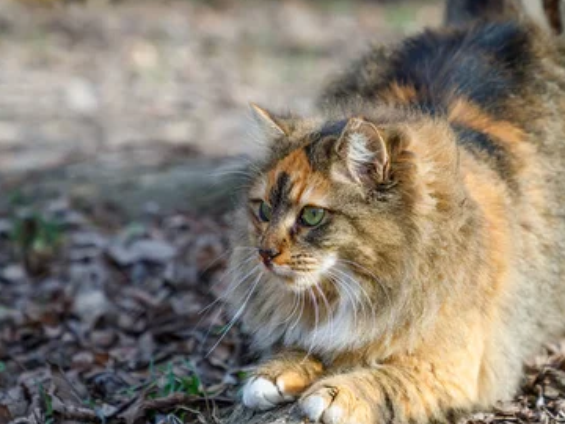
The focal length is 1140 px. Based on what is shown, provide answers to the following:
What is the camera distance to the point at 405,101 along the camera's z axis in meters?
4.77

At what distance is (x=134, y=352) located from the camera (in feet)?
17.3

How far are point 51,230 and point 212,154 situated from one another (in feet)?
5.47

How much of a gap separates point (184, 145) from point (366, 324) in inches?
171

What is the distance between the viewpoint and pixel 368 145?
151 inches

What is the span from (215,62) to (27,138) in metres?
2.94

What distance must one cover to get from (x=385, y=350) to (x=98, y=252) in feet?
8.97

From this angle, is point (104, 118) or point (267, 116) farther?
point (104, 118)

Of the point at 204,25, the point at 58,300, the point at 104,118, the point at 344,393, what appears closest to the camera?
the point at 344,393

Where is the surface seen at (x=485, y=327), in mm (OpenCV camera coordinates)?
(739, 420, 4182)

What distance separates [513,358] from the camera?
4.37 m

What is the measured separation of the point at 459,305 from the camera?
4.05 metres

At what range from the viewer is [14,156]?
8.26 meters

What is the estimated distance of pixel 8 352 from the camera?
534 cm

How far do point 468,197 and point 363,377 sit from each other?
2.50 ft

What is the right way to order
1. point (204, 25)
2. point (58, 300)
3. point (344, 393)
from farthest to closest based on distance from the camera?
point (204, 25), point (58, 300), point (344, 393)

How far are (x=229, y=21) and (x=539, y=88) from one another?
834 cm

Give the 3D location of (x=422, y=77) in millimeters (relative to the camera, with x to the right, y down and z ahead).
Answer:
(603, -576, 4922)

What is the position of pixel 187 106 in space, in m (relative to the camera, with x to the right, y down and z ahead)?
(-0.80, -0.89, 9.63)

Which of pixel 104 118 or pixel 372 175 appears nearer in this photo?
pixel 372 175

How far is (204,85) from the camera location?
1032 cm

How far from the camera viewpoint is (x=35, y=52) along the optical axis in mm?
10992
